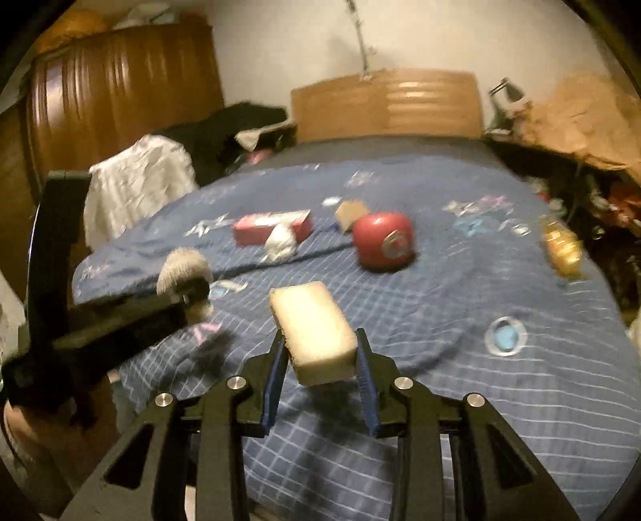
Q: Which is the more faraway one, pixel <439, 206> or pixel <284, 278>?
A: Pixel <439, 206>
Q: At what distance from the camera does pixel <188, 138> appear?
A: 152.6 centimetres
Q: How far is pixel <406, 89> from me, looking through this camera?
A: 133.9 centimetres
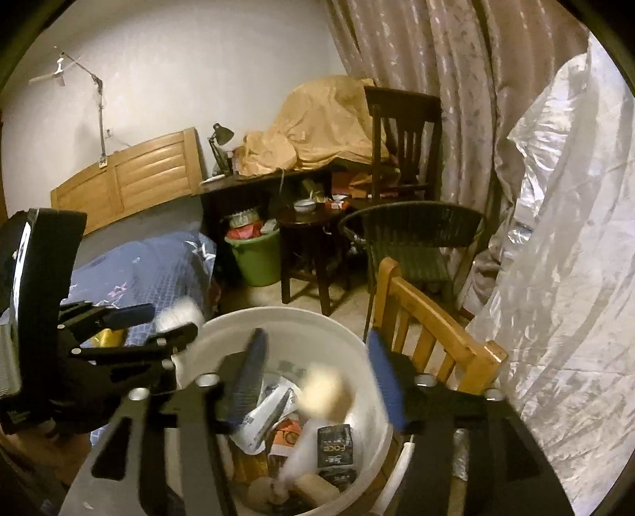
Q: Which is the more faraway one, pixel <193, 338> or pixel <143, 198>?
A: Pixel <143, 198>
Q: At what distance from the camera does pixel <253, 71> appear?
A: 142.0 centimetres
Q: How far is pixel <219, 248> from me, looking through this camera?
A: 131.5 centimetres
